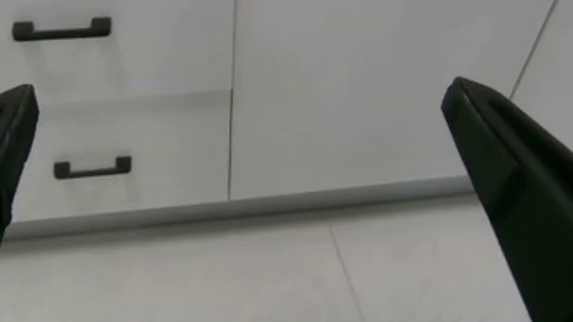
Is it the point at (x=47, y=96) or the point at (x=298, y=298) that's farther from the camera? The point at (x=298, y=298).
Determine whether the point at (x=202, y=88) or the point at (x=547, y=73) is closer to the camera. The point at (x=202, y=88).
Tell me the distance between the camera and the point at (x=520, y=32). 71.9cm.
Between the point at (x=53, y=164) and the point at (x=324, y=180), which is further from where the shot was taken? The point at (x=324, y=180).
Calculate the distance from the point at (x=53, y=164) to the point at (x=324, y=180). 38.9cm.
